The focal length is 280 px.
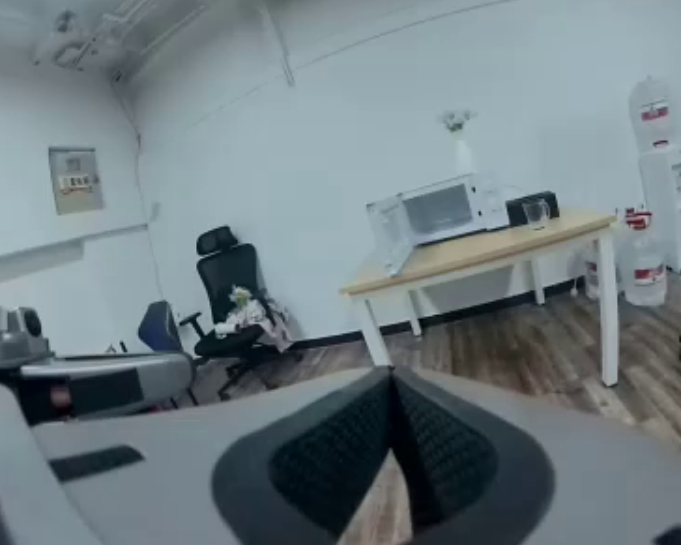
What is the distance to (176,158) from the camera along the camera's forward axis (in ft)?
7.859

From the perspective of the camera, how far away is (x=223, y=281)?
2339mm

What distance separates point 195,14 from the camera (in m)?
1.841

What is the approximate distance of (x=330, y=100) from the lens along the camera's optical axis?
5.974ft

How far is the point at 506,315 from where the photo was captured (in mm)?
1781

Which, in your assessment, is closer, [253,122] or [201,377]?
[253,122]

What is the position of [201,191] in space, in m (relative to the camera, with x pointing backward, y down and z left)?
(-2.387, -0.680, 1.261)

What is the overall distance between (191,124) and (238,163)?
2.225 ft

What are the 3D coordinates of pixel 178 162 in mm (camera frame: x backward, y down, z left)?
(-2399, -974, 1545)

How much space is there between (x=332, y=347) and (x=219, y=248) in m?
1.235

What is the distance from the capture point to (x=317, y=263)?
2.192 meters

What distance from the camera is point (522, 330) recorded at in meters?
1.552

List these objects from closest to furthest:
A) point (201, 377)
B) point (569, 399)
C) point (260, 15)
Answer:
point (569, 399)
point (260, 15)
point (201, 377)

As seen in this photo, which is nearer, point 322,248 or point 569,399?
point 569,399

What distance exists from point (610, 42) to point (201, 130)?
340.4cm

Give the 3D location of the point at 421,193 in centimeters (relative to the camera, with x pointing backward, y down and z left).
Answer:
(-114.2, -33.7, -34.7)

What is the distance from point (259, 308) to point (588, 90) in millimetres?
2833

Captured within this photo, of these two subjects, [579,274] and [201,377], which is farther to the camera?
[201,377]

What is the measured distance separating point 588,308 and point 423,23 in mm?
2274

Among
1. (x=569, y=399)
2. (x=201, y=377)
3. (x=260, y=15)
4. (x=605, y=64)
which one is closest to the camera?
(x=569, y=399)

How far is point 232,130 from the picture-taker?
84.06 inches

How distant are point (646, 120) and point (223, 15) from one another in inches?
138.37

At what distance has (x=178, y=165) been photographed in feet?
7.900
